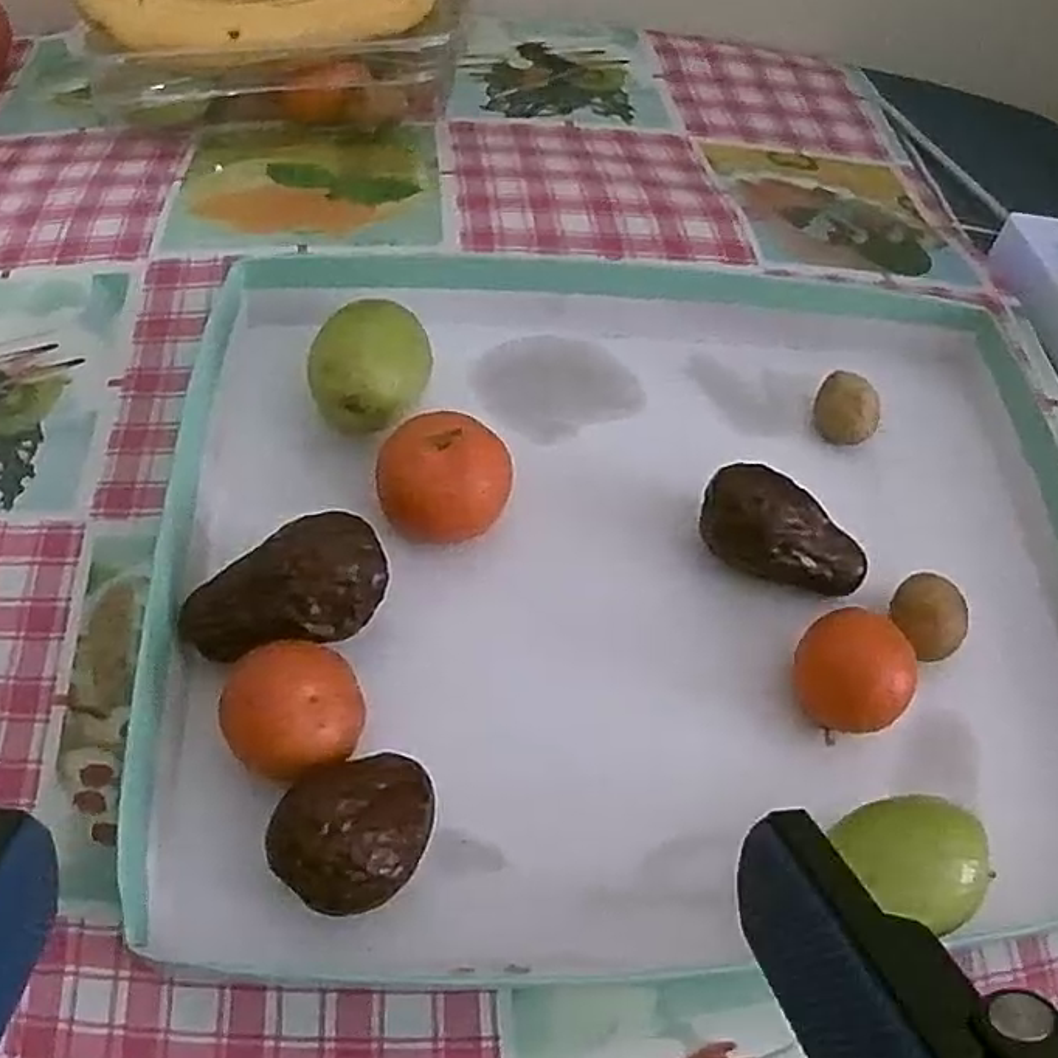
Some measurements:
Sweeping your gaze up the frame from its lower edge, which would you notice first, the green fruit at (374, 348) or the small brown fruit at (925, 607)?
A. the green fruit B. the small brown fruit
B.
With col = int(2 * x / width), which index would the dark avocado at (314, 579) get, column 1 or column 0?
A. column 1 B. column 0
B.
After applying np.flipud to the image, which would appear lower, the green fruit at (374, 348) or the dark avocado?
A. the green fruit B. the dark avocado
A.
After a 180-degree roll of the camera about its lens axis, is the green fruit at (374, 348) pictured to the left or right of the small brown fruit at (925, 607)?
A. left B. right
B.
